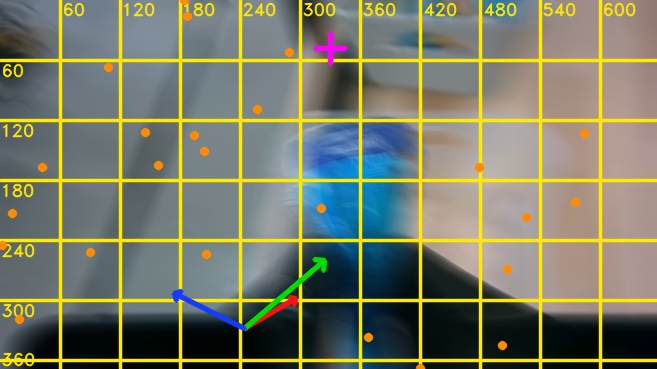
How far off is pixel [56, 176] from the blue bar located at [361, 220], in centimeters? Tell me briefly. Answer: The 3D distance between the blue bar located at [361, 220] and pixel [56, 176] comes to 203.6 centimetres.
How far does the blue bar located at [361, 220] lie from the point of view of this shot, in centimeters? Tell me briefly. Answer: The blue bar located at [361, 220] appears at a camera distance of 8.5 centimetres.
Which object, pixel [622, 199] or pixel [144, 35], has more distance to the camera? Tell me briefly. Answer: Of the pair pixel [622, 199] and pixel [144, 35], the one farther out is pixel [144, 35].
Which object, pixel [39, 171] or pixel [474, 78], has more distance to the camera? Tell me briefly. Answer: Ranking pixel [39, 171] and pixel [474, 78] by depth, the farther comes out as pixel [39, 171].
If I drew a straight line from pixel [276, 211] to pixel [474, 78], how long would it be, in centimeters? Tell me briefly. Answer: The estimated distance from pixel [474, 78] to pixel [276, 211] is 17.0 centimetres.
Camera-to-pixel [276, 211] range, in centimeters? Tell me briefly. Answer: From where the picture was taken, pixel [276, 211] is about 23.0 centimetres away.
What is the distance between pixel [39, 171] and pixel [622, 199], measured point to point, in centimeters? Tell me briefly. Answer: Between pixel [39, 171] and pixel [622, 199], the distance is 219.9 centimetres.
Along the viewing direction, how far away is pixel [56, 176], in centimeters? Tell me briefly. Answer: The range from the camera to pixel [56, 176] is 160.9 centimetres.
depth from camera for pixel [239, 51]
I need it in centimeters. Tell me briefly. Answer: Relative to the camera, pixel [239, 51] sits at a depth of 158.8 centimetres.
